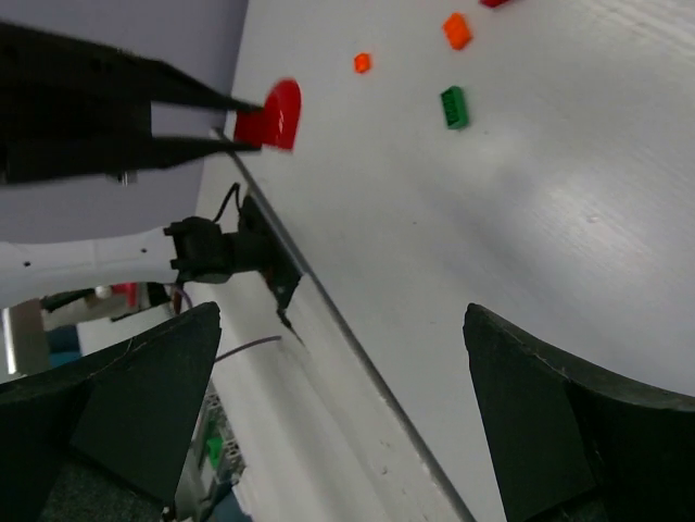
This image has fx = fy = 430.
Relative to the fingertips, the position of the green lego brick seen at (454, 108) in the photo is higher.
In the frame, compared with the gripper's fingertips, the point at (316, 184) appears higher.
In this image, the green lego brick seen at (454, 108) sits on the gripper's right.
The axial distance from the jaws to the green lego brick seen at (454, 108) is 9.5in.
